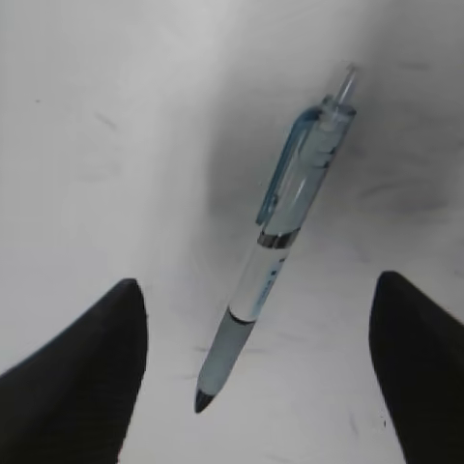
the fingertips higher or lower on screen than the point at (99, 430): Higher
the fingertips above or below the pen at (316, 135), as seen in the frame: Below
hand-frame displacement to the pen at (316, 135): Right 1.9 centimeters, up 3.4 centimeters, forward 4.7 centimeters
